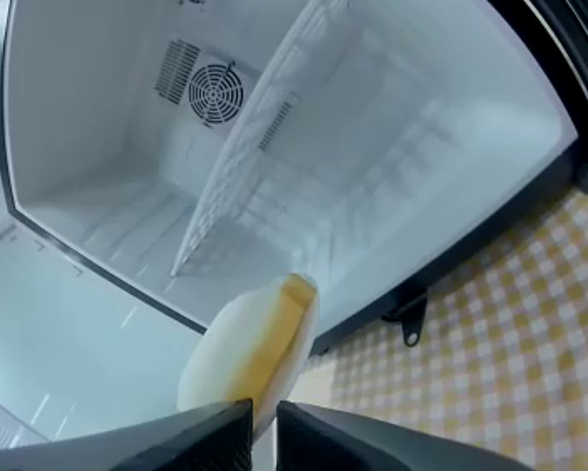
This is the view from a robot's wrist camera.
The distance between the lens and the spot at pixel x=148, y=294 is 26.9cm.
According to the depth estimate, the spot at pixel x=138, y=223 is 31.9cm from the camera.
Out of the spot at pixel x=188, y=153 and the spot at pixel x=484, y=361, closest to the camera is the spot at pixel x=484, y=361.
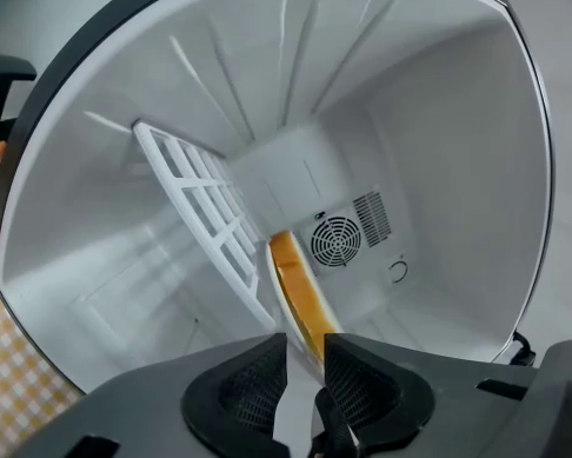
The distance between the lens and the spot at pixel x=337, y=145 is 23.2cm.
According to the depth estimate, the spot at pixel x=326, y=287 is 28.3cm from the camera.
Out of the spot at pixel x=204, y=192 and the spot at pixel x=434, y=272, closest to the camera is the spot at pixel x=204, y=192.
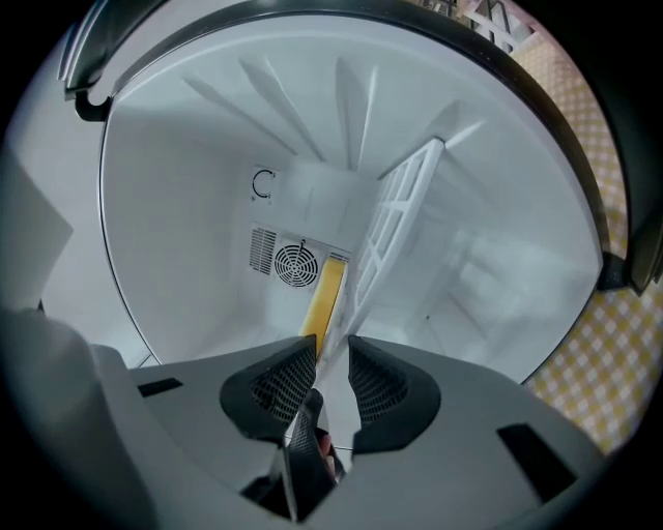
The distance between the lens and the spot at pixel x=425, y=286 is 25.0cm.
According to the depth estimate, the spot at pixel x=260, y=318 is 33.5cm from the camera.
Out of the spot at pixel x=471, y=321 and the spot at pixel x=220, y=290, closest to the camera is the spot at pixel x=471, y=321.
